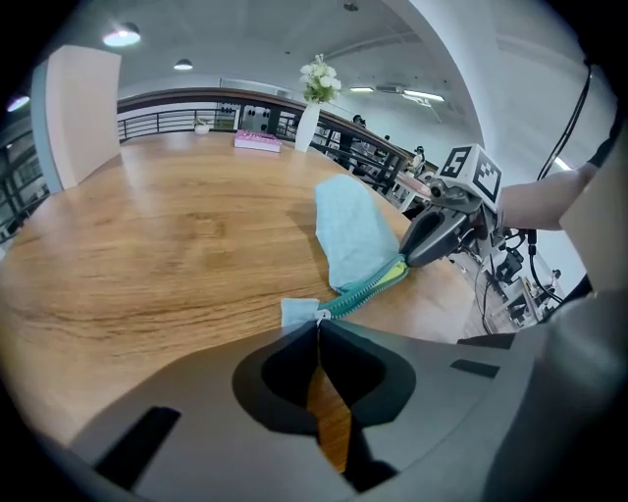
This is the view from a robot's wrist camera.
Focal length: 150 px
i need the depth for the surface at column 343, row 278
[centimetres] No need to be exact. 14 cm
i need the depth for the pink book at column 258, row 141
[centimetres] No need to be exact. 41 cm
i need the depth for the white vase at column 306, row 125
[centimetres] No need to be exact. 51 cm
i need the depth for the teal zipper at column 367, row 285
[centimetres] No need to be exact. 15 cm
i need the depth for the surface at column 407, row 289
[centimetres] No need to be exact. 18 cm
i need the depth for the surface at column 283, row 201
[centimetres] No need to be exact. 23 cm
